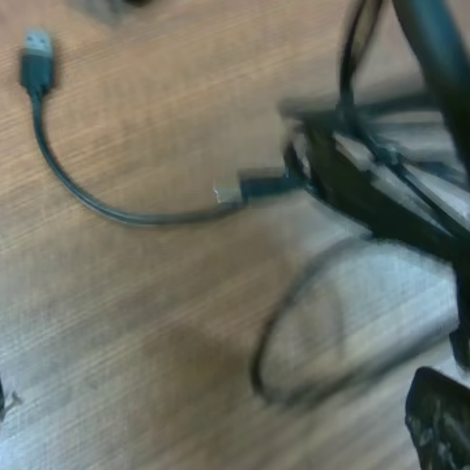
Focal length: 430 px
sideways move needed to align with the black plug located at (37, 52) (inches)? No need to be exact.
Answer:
3 in to the left, approximately.
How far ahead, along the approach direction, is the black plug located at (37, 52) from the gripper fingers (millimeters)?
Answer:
Roughly 153 mm ahead of the tips.
